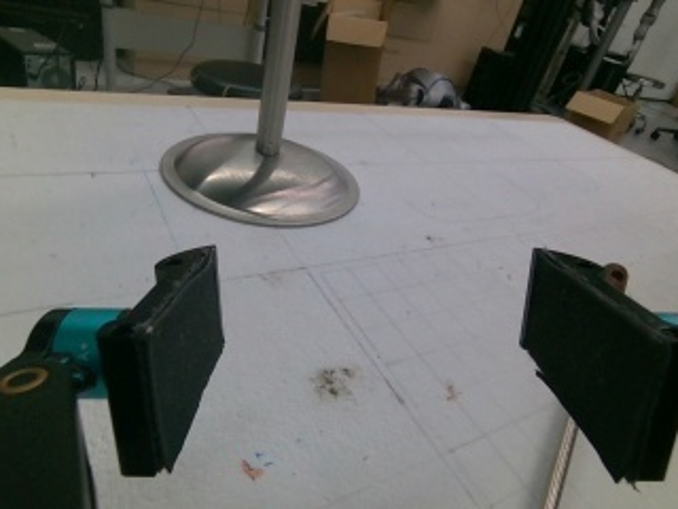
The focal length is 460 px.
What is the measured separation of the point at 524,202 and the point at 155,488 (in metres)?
0.38

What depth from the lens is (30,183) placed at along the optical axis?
0.904ft

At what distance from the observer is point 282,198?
0.32 m

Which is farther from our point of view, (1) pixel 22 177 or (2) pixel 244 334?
(1) pixel 22 177

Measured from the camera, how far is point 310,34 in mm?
2357

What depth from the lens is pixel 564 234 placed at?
386 millimetres

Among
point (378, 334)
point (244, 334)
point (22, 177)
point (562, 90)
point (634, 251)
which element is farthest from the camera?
point (562, 90)

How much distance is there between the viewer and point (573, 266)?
9.4 centimetres

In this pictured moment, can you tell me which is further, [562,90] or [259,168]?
[562,90]

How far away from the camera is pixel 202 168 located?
1.054ft

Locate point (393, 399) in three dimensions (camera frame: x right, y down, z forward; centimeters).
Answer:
(2.4, 6.4, 20.3)

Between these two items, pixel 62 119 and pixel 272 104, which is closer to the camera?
pixel 272 104

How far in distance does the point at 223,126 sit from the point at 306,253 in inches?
7.76

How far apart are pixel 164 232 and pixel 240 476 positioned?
0.15 meters

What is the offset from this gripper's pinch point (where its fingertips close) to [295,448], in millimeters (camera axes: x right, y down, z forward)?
(-24, 66, 60)

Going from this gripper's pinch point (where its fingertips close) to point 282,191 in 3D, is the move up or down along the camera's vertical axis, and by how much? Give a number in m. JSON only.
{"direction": "up", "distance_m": 0.051}

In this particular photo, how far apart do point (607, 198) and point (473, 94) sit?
2880 mm

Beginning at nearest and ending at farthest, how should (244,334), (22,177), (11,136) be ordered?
(244,334), (22,177), (11,136)

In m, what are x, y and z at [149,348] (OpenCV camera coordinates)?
(-0.028, 0.014, 0.067)

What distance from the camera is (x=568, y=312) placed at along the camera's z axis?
0.295ft

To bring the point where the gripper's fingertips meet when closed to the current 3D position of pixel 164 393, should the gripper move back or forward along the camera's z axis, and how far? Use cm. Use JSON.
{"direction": "back", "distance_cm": 4.2}

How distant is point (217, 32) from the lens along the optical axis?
6.090 ft

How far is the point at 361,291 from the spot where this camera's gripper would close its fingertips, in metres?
0.15

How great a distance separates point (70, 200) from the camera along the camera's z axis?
0.887 feet

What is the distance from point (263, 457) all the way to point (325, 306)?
91mm

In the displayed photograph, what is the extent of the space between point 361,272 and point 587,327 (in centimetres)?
19.5

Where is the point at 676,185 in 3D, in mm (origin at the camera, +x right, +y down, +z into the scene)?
(422, -86, 579)
